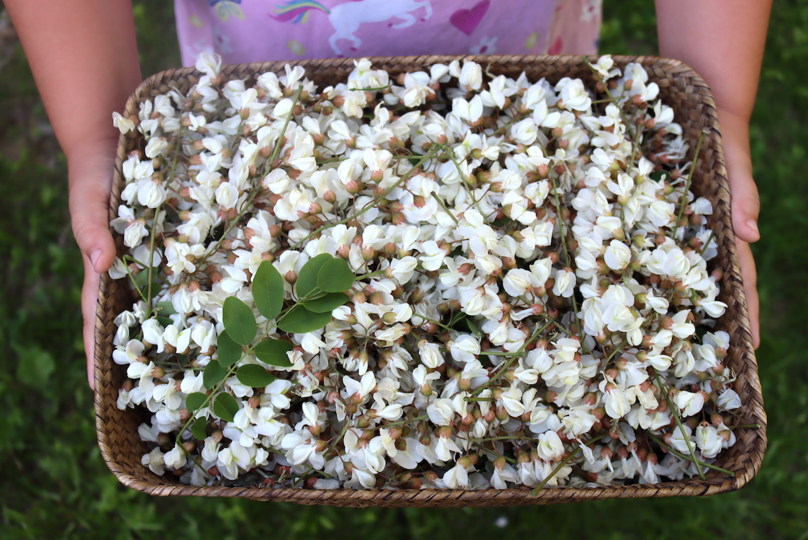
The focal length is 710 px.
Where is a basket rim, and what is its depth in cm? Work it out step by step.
Pixel: (452, 496)
Edge pixels: (98, 297), (753, 351)
Span in the image = √((753 - 98)² + (351 - 297)²) = 657 px
Actual span ≈ 35.0 cm
Depth = focal length · actual span / span in the image = 710 · 35.0 / 657 = 37.8 cm
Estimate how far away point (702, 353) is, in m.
0.39
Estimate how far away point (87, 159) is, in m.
0.44
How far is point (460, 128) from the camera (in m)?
0.41
